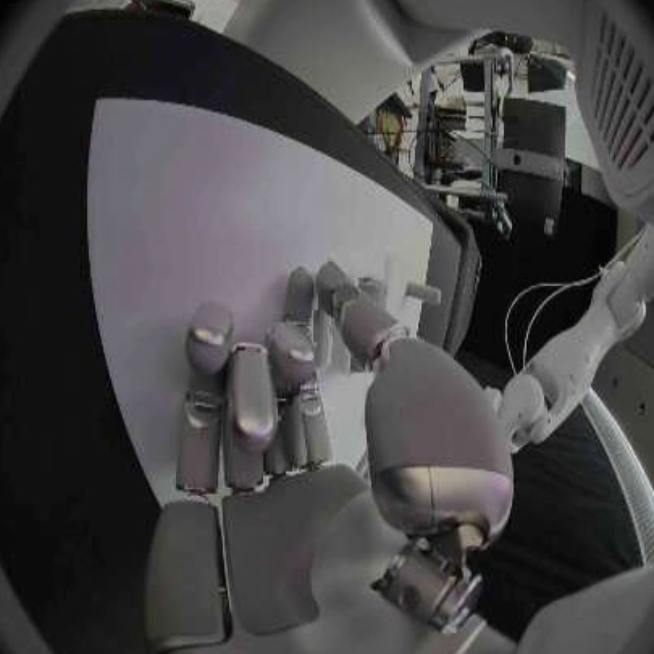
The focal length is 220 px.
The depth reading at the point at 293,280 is 0.129 meters.
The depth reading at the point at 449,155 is 0.917 meters.
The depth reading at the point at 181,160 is 0.069 meters.
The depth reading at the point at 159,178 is 0.064 meters.
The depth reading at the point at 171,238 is 0.074 meters.
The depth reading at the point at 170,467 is 0.090 meters.
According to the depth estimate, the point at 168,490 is 0.089 meters from the camera.
